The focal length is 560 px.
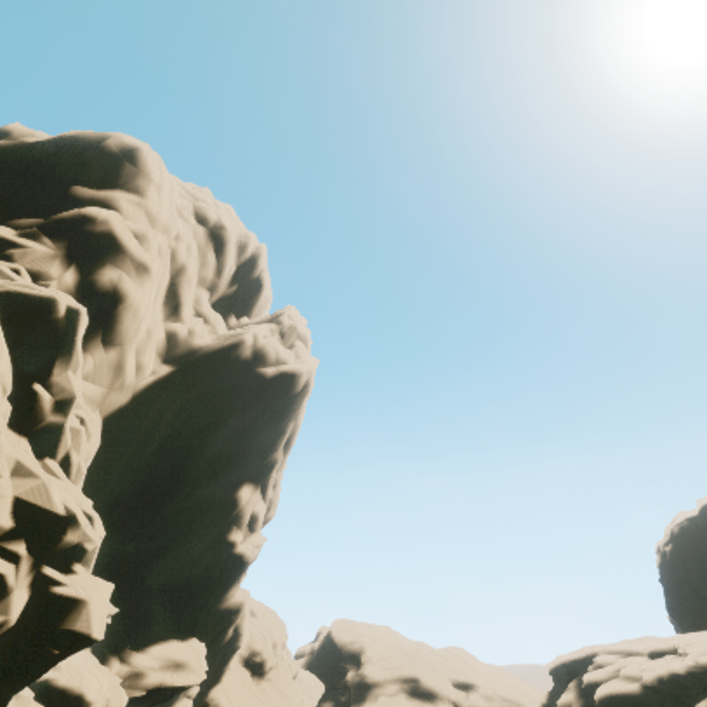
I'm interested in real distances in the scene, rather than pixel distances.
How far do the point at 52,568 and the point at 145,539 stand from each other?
55.8ft

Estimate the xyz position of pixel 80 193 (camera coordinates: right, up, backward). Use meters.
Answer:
(-12.05, 6.86, -24.64)

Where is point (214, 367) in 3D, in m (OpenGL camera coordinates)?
(-7.91, -0.90, -30.80)

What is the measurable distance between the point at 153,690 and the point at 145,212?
81.4 ft

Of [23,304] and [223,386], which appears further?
[223,386]

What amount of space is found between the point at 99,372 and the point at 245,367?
33.2ft

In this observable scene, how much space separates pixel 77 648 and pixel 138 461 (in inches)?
626

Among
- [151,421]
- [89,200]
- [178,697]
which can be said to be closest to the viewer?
[89,200]

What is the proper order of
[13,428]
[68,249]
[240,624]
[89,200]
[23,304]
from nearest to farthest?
[23,304], [13,428], [68,249], [89,200], [240,624]

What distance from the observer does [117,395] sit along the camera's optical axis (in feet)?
81.3

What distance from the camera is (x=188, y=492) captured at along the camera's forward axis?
31.1m

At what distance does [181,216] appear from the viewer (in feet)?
104

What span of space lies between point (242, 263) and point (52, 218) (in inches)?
627

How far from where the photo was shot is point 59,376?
1634 centimetres

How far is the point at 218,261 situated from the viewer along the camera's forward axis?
114ft

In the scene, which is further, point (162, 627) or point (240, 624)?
point (240, 624)

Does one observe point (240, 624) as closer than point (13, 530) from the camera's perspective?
No

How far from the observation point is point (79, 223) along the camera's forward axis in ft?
75.3

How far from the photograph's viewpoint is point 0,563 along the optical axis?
39.0ft

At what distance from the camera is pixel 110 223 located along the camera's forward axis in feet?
78.4

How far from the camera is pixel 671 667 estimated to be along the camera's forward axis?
30055 mm

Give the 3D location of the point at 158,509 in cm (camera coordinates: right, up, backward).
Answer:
(-1109, -889, -2988)

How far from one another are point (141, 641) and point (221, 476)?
407 inches
